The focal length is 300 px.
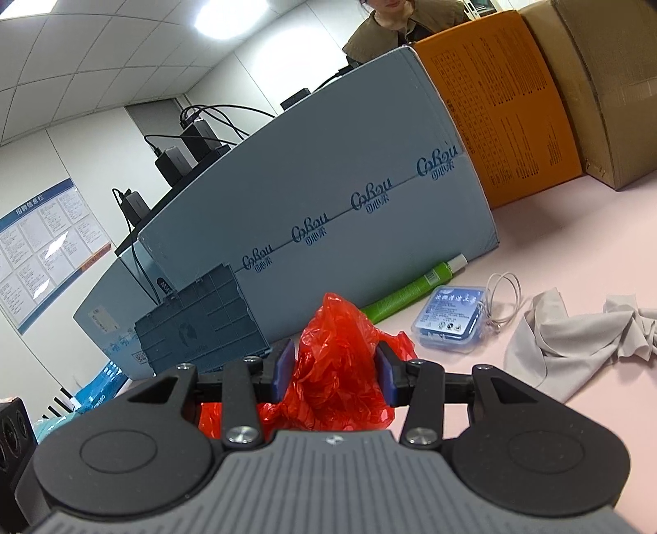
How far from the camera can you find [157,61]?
7.473ft

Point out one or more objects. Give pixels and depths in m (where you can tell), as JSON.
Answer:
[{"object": "white cable", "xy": [503, 296]}, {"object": "crumpled grey cloth", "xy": [575, 341], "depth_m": 0.183}, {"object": "small clear blue case", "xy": [450, 318]}, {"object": "pink table", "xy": [575, 230], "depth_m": 0.294}, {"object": "green tube", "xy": [411, 294], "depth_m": 0.380}]

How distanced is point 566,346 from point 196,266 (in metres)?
0.47

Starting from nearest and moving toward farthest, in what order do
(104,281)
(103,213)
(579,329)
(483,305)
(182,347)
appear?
(579,329), (483,305), (182,347), (104,281), (103,213)

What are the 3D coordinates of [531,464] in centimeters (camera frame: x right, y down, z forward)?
(3.9, 3.8, 4.1)

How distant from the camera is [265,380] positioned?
0.10 meters

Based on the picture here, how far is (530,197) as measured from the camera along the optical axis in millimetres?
406

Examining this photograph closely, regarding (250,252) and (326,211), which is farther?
(250,252)

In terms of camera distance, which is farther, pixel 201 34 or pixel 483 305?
pixel 201 34

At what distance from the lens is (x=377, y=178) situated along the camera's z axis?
337mm

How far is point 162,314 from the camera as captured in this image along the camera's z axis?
13.34 inches

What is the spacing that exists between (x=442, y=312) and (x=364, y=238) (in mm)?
135

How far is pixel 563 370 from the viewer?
0.597 feet

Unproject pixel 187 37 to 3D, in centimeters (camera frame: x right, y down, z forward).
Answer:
(-151.6, -246.6, 222.8)

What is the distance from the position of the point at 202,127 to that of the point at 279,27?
3.93m

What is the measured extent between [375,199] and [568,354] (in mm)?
263

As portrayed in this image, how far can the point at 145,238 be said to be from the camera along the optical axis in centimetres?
41.9

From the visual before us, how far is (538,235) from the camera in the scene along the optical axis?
33.5 cm
